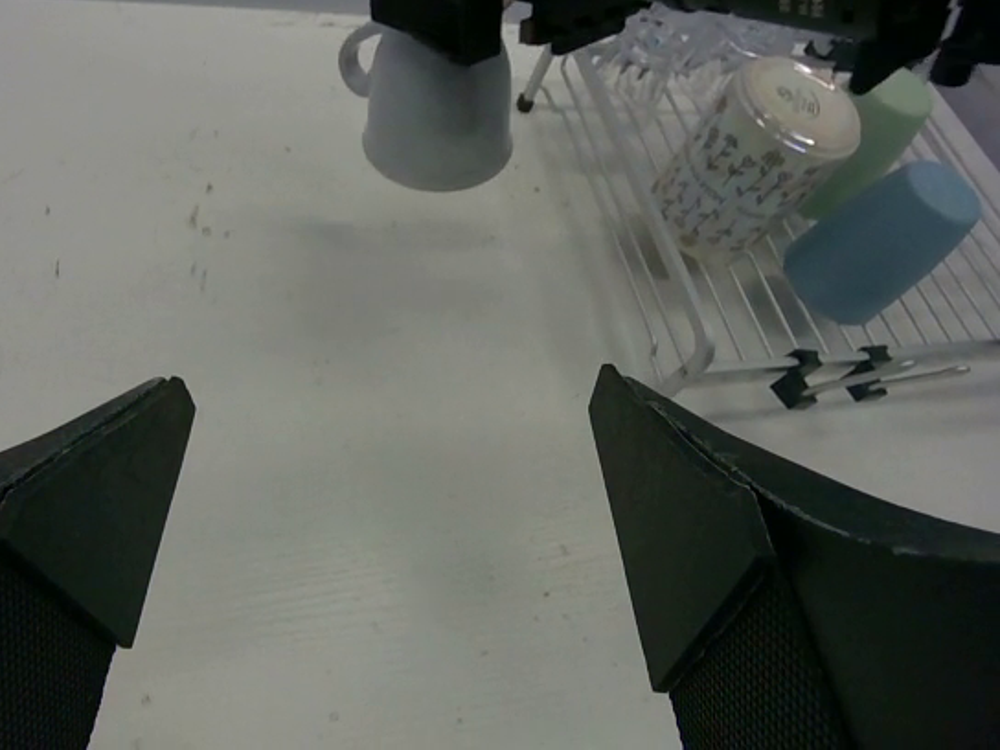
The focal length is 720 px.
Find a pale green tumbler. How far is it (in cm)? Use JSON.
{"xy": [896, 111], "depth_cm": 48.8}
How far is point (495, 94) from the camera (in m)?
0.36
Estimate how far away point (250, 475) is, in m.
0.41
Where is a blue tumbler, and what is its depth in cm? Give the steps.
Pixel: (899, 227)
Endpoints: (851, 198), (916, 283)
Apparent size = sqrt((916 - 851)^2 + (283 - 198)^2) = 107 px
Physical size ≈ 7.0 cm
Depth = focal length * physical size / apparent size = 720 * 7.0 / 107 = 47.1 cm
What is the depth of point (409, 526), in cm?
41.9
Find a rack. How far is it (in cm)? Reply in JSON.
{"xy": [732, 322], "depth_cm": 55.2}
